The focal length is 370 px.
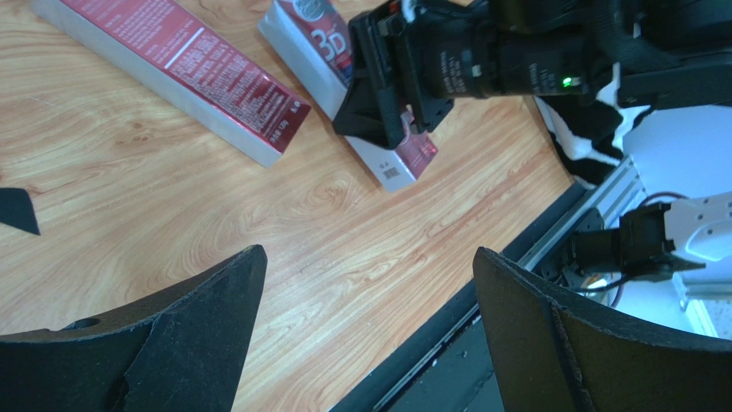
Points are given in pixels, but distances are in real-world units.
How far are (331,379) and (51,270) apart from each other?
22.3 centimetres

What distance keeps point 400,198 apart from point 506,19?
22.9 cm

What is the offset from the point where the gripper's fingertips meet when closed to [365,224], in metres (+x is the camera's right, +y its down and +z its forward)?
(-0.005, -0.004, 0.225)

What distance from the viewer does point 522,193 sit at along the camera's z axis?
0.52 metres

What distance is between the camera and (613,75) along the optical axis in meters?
0.20

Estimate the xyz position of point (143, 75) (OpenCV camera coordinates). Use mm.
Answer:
(-171, -101, 276)

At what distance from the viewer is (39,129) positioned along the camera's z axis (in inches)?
9.87

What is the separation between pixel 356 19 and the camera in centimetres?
24.4

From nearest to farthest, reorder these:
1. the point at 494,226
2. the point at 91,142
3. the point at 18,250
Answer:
1. the point at 18,250
2. the point at 91,142
3. the point at 494,226

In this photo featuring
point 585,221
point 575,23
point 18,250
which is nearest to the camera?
point 575,23

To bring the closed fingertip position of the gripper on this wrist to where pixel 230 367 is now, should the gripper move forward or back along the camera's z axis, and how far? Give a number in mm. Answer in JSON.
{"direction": "back", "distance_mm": 37}

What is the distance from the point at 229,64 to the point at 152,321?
26.2 cm

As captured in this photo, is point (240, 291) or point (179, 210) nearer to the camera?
point (240, 291)

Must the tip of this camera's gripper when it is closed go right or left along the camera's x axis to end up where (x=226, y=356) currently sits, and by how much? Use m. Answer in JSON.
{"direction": "left", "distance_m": 0.042}

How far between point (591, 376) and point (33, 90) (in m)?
0.35

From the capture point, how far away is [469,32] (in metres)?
0.24

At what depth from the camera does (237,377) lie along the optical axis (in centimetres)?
11.8

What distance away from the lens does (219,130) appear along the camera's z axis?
0.30 m

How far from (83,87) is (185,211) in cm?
11.4

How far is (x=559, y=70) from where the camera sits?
214 mm

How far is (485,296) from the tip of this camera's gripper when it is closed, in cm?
4.7

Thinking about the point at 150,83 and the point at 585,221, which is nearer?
the point at 150,83

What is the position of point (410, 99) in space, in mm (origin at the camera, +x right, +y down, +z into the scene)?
(29, -81, 273)

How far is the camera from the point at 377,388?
0.35m

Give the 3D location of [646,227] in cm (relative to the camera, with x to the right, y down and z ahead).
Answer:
(33.1, 2.1, 44.2)

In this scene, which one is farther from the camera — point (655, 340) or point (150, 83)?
point (150, 83)

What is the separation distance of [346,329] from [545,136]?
44.0 centimetres
